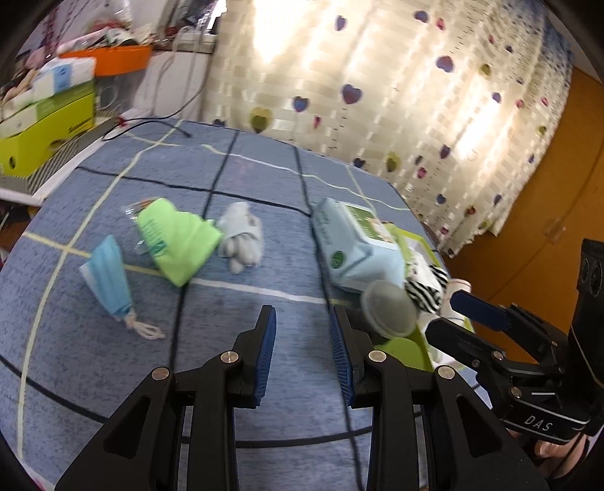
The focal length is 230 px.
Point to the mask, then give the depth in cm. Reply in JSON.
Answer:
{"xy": [108, 278], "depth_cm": 15.2}

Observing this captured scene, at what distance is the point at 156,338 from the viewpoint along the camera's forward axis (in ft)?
0.55

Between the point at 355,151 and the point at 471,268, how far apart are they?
82.8cm

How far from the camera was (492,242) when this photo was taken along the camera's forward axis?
0.83 meters

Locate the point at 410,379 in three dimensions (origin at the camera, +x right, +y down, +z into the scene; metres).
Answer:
(0.039, 0.045, 0.067)

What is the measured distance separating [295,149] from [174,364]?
0.56 meters

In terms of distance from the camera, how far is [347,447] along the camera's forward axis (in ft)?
0.52

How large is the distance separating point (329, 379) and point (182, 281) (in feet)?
0.58

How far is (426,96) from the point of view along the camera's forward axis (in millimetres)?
537

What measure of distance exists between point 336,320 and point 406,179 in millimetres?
836

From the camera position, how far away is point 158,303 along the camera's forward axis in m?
0.19

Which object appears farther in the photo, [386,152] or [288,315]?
[386,152]

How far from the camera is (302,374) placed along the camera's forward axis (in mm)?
203

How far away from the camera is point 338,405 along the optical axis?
0.19 metres

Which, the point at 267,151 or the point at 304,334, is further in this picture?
the point at 267,151

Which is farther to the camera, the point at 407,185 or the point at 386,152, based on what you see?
the point at 407,185

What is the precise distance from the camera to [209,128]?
0.49m

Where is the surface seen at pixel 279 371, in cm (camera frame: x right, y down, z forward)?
(-1.9, 11.0, 19.7)
